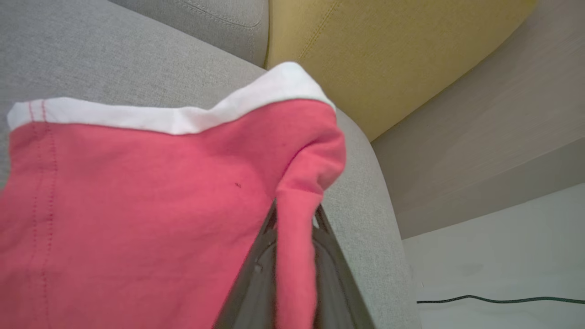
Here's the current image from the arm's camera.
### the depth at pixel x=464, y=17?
It's roughly 30.8 cm from the lens.

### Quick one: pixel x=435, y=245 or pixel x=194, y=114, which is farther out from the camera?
Farther: pixel x=435, y=245

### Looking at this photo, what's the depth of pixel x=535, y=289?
Approximately 44.5 cm.

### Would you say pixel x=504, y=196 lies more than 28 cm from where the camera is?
Yes.

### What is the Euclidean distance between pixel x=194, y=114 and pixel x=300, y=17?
approx 28.2 cm

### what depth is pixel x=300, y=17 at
Estimated at 35.1 cm.

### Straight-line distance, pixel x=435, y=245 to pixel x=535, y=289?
They're about 22.5 cm apart.

